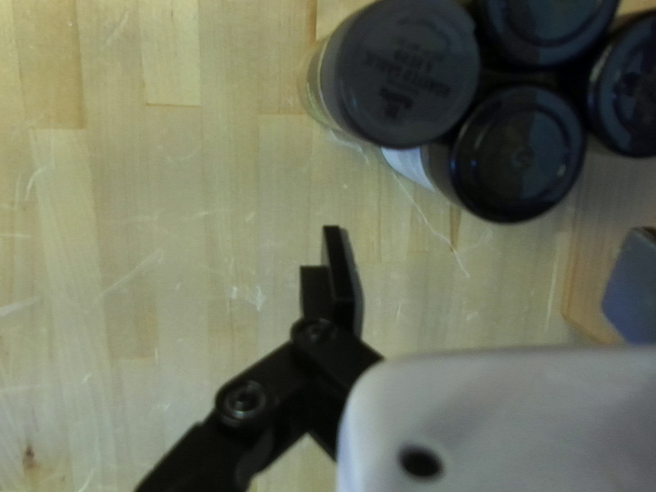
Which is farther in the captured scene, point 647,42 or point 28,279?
point 28,279

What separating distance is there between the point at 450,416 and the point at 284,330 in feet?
0.697

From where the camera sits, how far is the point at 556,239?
0.287 m

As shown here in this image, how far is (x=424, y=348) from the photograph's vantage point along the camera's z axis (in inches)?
11.65

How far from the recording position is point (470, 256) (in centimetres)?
28.2

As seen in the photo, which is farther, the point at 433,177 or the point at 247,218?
the point at 247,218

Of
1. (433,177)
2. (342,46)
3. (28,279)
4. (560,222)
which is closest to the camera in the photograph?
(342,46)

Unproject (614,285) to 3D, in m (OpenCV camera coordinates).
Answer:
(0.088, 0.012, 0.156)

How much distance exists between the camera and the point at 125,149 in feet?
0.767

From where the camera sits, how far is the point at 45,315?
0.253 m

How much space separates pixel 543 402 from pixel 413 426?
0.020 m

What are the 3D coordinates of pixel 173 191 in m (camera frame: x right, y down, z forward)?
(-0.081, -0.029, 0.244)

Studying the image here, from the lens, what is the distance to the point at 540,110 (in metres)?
0.153

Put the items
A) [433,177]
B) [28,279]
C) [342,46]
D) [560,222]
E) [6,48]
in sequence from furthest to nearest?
[560,222]
[28,279]
[6,48]
[433,177]
[342,46]

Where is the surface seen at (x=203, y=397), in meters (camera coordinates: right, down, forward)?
(-0.075, 0.091, 0.283)

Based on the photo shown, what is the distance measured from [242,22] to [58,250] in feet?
0.495

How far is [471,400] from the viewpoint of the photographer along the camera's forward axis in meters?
0.074

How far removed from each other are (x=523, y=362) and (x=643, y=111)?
11.6 cm

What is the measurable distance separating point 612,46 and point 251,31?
0.151 meters

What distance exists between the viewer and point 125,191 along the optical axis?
240 millimetres

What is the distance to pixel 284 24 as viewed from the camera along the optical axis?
229 mm

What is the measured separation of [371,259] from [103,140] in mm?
155
